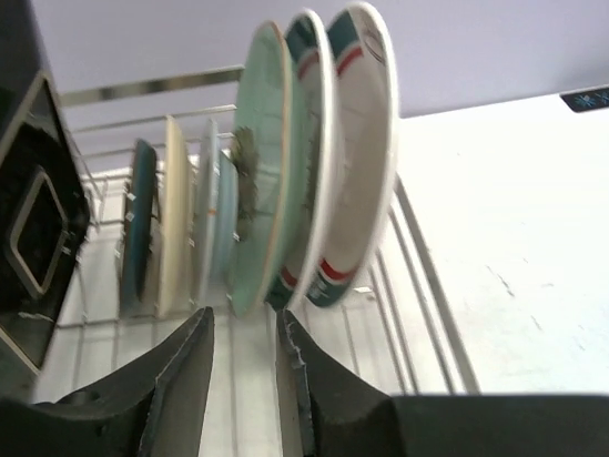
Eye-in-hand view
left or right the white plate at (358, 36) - right
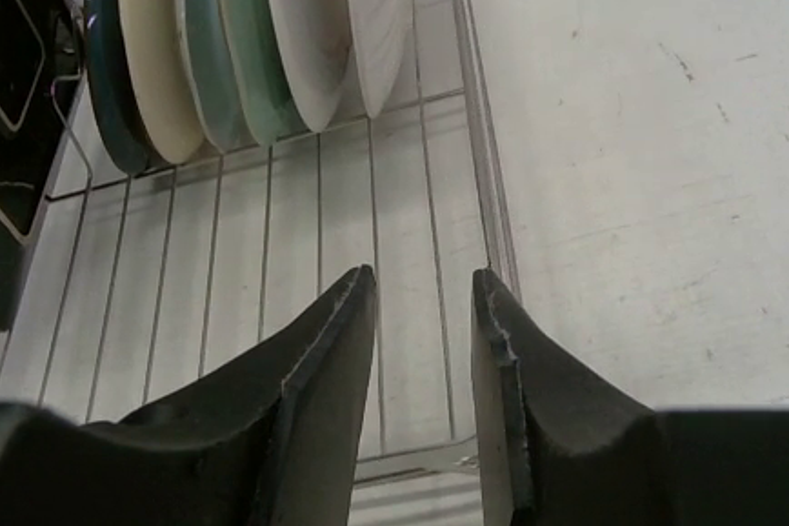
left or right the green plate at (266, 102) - left
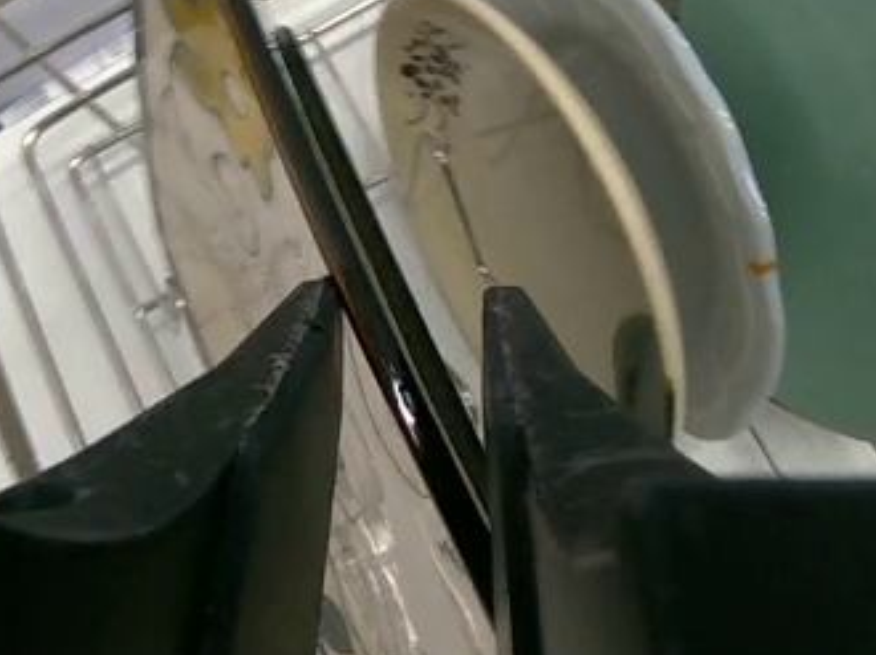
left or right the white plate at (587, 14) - right
